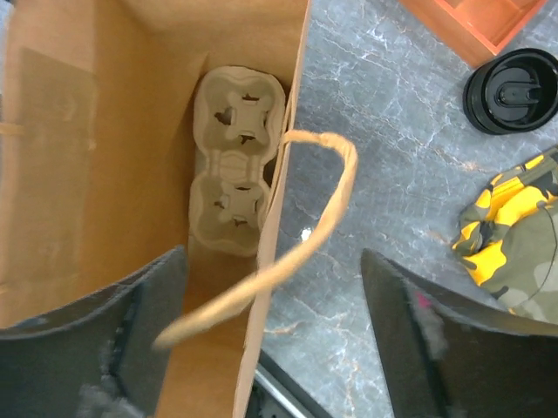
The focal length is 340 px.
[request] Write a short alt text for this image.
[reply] Gripper fingers above an open brown carrier with a pulp drink holder inside.
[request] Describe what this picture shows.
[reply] A gripper is held over a brown paper bag or box with a twisted handle and a moulded pulp cup carrier inside, next to a round black lidded object, patterned fabric and an orange container on a grey marbled surface.
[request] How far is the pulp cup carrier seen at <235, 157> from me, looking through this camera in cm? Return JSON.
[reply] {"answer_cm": 38.9}
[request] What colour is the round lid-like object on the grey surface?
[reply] Black
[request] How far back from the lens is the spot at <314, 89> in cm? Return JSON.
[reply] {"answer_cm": 44.1}
